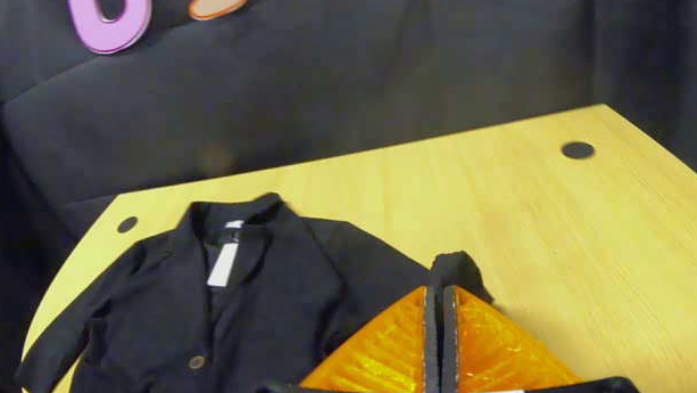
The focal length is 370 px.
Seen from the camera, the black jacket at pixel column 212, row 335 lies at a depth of 394 mm.
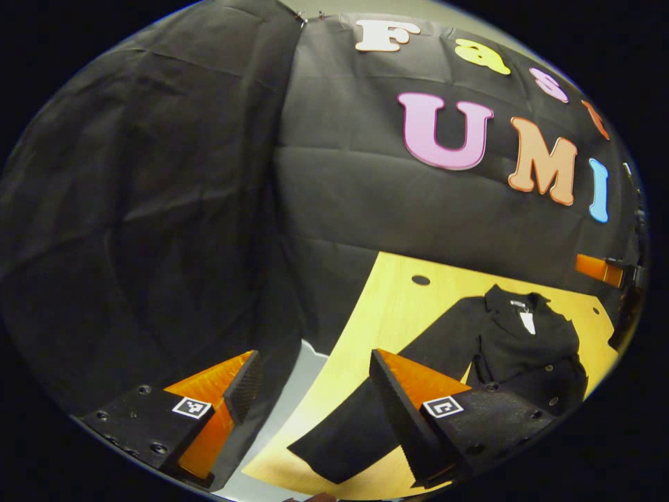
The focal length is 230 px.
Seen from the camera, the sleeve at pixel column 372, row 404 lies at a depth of 209 mm.
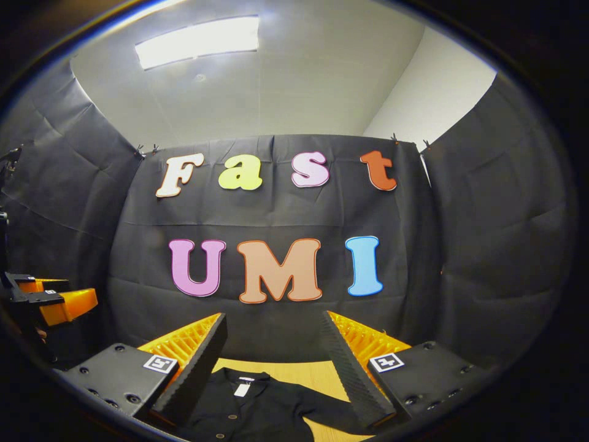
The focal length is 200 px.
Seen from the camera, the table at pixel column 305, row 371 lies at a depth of 640 mm.
